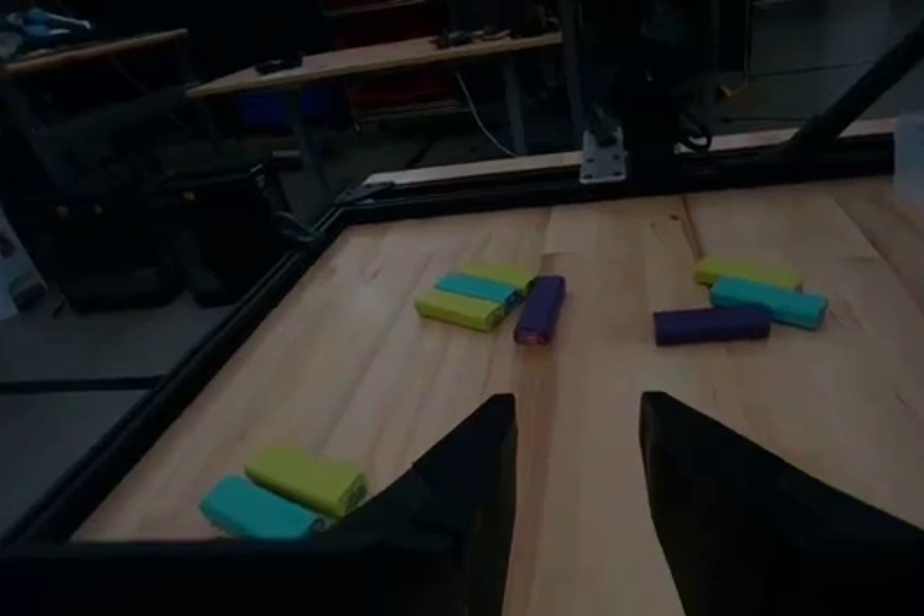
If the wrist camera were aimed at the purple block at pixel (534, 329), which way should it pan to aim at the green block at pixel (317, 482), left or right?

left

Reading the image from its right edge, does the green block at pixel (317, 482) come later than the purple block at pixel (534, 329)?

yes

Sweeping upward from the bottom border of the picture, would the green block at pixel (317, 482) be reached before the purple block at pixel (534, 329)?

yes

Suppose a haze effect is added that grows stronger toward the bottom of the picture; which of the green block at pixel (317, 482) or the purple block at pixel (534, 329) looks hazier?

the green block

